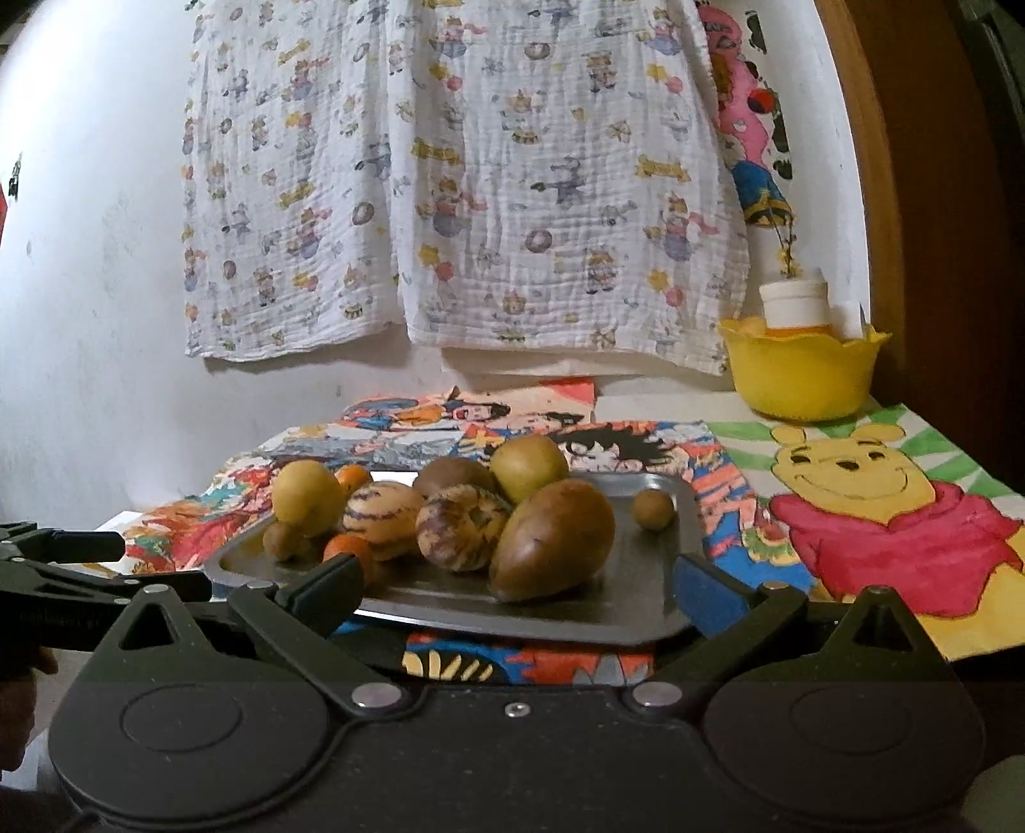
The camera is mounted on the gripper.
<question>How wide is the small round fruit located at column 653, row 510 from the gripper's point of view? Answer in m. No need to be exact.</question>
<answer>About 0.03 m.</answer>
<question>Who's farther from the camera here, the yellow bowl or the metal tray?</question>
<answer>The yellow bowl, it's more distant.</answer>
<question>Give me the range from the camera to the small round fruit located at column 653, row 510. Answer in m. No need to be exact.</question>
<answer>I'd estimate 0.29 m.</answer>
